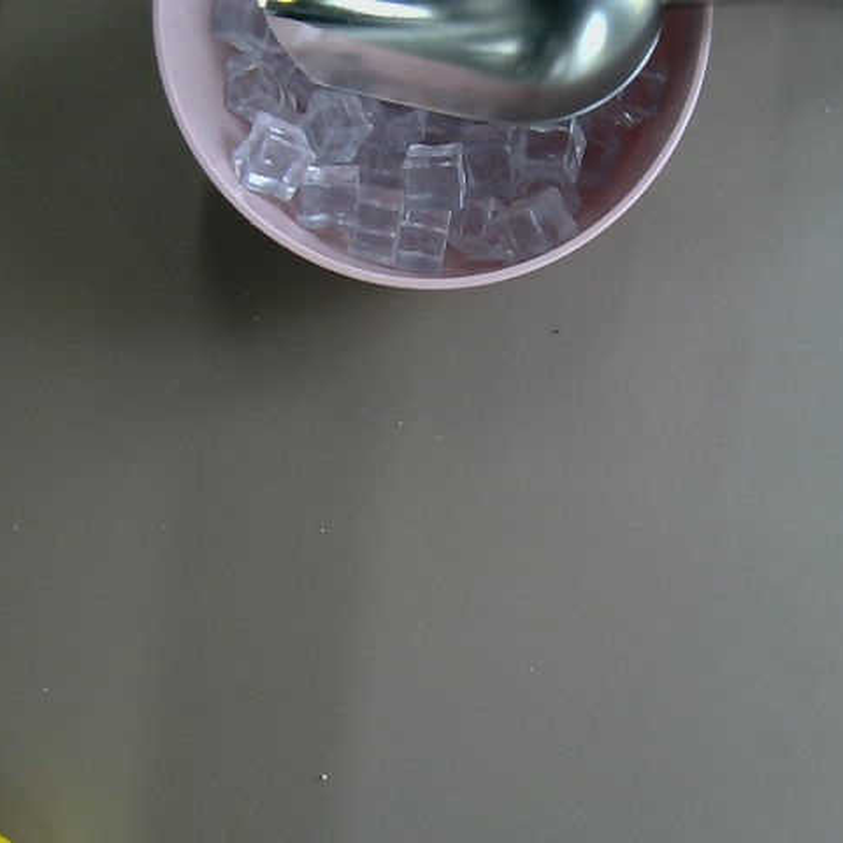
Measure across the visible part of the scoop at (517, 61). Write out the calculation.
Physical span: about 13.2 cm
Edge pixels: (295, 61), (645, 61)
Span in the image = 645 - 295 = 350 px
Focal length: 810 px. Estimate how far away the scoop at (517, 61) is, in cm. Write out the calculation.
Distance = focal length * physical span / span in the image = 810 * 13.2 / 350 = 30.5 cm
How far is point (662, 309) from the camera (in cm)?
38.3
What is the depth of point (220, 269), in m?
0.386
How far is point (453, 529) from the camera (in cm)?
38.4
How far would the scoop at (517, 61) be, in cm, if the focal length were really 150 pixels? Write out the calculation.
Distance = focal length * physical span / span in the image = 150 * 13.2 / 350 = 5.7 cm
